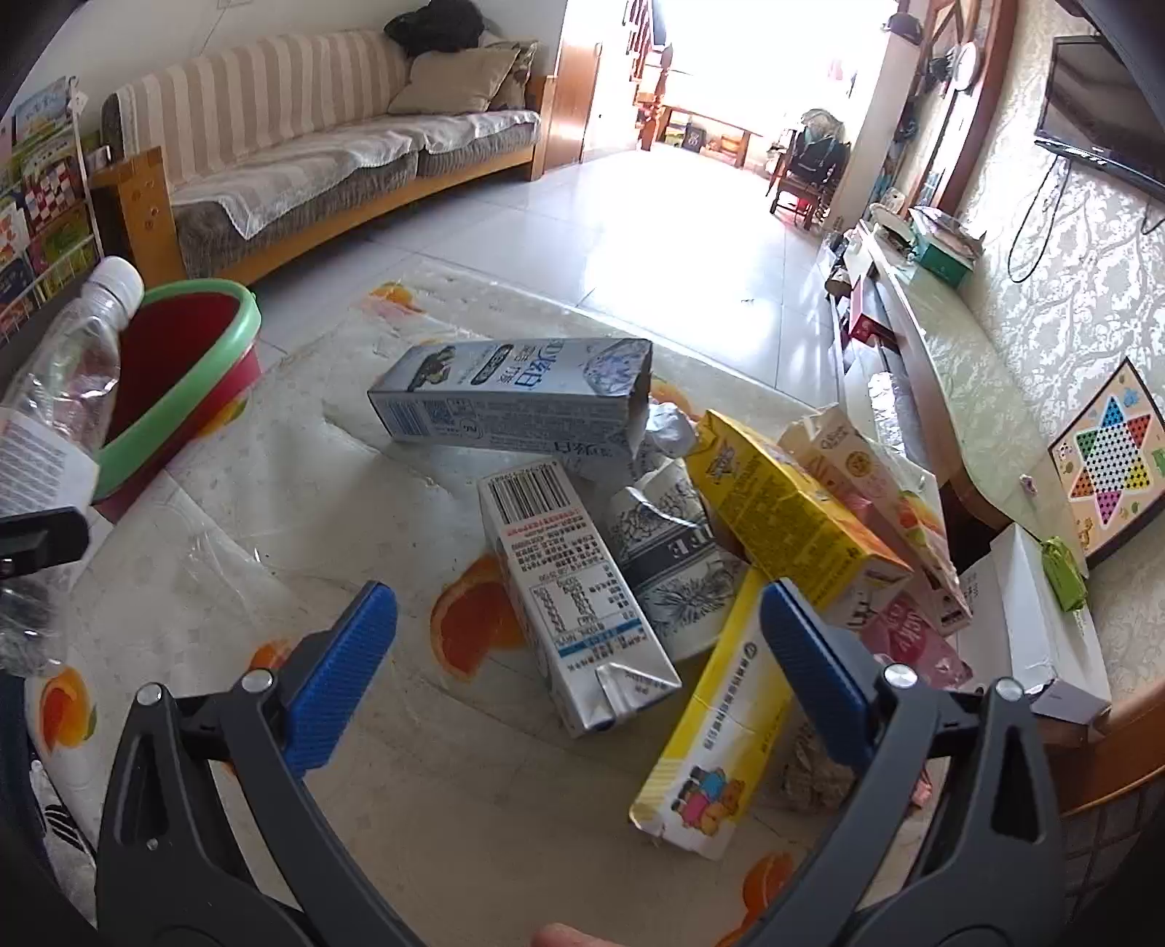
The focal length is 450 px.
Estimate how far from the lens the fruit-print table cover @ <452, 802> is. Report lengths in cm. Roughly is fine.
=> 13 cm
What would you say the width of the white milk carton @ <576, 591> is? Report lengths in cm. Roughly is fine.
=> 4 cm
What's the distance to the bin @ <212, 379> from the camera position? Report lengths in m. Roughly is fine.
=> 0.21 m
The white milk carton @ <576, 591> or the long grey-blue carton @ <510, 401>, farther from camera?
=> the long grey-blue carton
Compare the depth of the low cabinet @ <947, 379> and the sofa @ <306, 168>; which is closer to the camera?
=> the low cabinet
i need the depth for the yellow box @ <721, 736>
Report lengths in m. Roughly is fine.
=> 0.12 m
